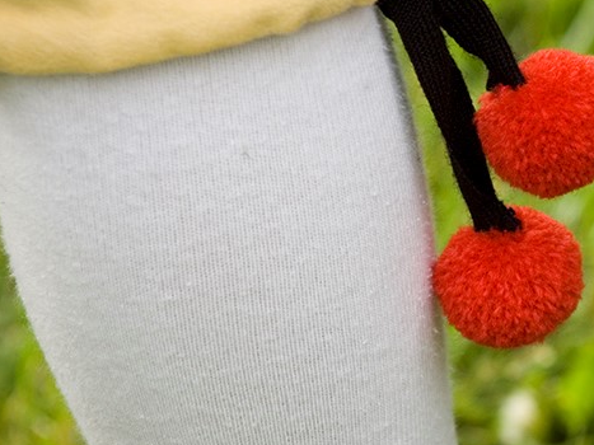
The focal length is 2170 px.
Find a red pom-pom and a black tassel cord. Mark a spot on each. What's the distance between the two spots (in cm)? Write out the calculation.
Red pom-pom: at (510, 281), depth ~ 50.8 cm
Black tassel cord: at (442, 75), depth ~ 51.3 cm
Difference across the image ~ 5.1 cm
Depth difference = 51.3 - 50.8 = 0.5 cm
Straight-line distance = sqrt(difference across the image**2 + depth difference**2) = sqrt(5.1**2 + 0.5**2) = 5.1 cm
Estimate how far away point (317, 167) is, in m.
0.491
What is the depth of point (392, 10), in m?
0.515
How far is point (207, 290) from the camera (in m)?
0.487
